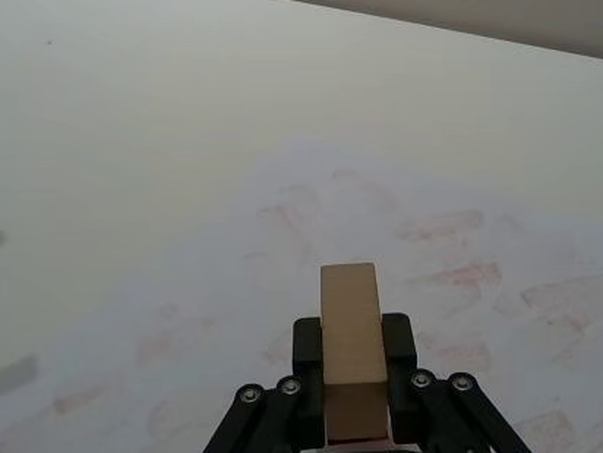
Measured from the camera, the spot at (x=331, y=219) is 10.6 in away.
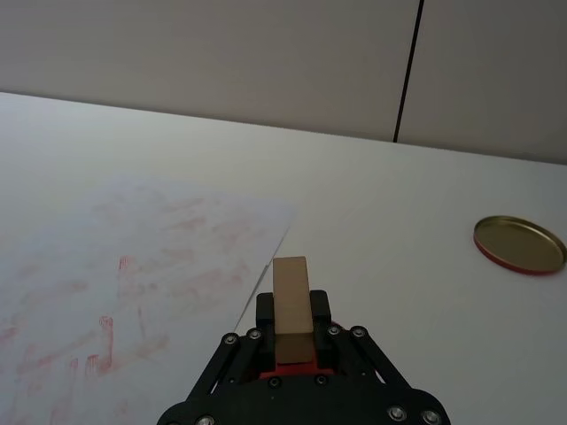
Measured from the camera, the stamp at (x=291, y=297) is 6.6 in away.
